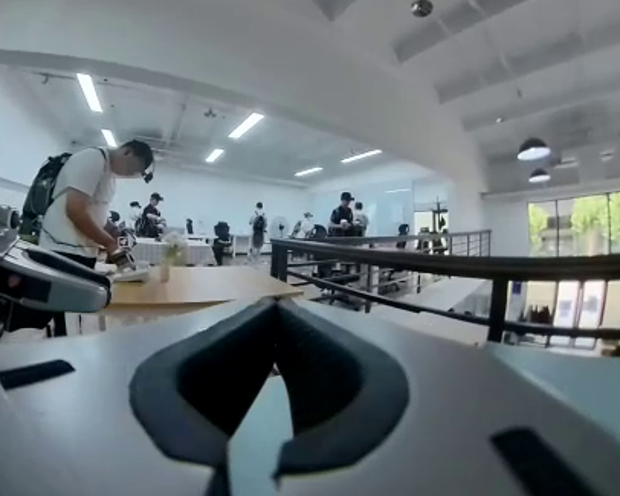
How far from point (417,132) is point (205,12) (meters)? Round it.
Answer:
3.30 m
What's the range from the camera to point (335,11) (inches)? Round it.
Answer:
68 in
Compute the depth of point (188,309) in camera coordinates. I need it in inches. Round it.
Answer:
39 in
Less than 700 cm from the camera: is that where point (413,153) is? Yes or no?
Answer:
Yes
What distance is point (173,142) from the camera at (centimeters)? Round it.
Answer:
435 cm
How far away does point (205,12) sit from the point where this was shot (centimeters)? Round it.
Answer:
112 cm
